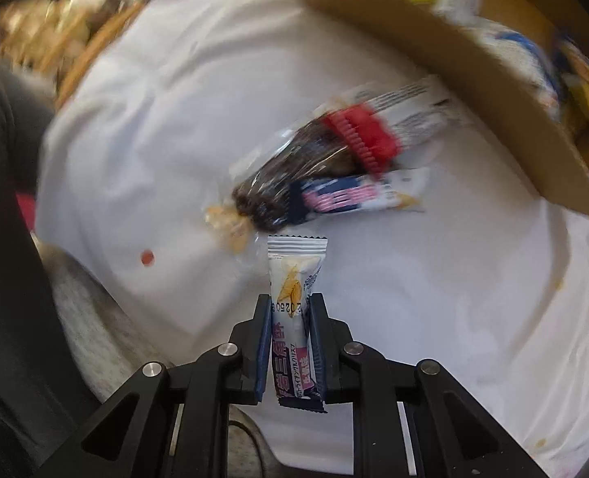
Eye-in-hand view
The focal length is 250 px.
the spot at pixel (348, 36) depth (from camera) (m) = 0.15
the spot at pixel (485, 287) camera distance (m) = 0.13
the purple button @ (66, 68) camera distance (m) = can't see any purple button
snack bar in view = 1
